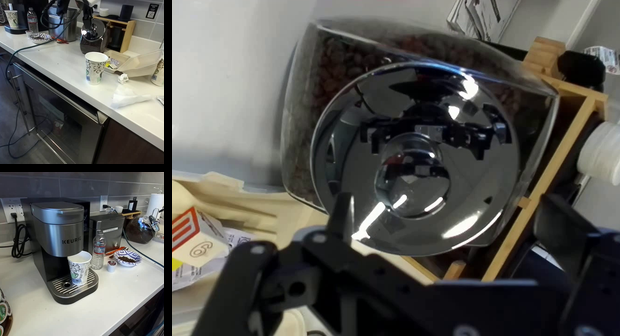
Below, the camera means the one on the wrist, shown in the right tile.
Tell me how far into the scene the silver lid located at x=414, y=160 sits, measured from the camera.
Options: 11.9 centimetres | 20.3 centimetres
20.3 centimetres
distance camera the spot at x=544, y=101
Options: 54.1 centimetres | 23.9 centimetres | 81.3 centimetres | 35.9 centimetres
23.9 centimetres
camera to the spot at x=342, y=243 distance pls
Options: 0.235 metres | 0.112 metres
0.112 metres
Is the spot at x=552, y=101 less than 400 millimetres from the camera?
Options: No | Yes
Yes
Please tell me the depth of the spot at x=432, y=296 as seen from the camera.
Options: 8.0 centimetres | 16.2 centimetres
8.0 centimetres
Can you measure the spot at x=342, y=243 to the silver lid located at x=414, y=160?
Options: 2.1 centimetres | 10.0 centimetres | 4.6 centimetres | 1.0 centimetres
10.0 centimetres
